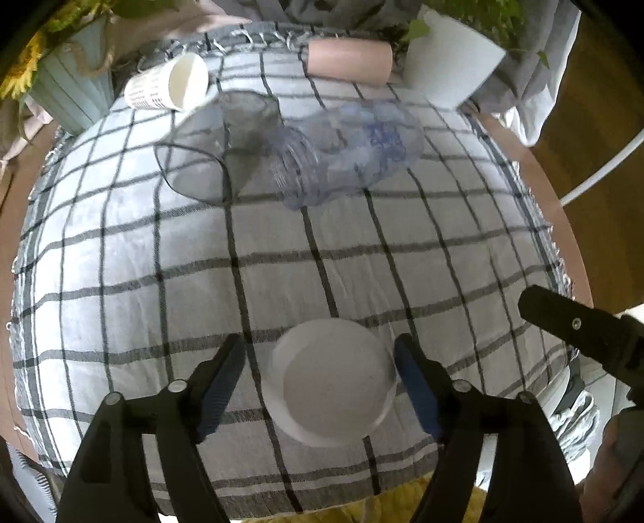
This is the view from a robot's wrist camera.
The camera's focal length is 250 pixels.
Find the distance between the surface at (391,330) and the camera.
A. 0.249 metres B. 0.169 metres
B
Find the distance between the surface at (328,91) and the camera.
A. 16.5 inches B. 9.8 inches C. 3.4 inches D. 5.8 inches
B
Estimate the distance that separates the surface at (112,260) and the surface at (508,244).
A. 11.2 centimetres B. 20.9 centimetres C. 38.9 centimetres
C
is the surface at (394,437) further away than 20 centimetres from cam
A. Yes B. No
B
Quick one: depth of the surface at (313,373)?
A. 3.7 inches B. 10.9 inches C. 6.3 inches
A
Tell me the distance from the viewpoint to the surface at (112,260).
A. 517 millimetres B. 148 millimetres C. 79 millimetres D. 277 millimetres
B
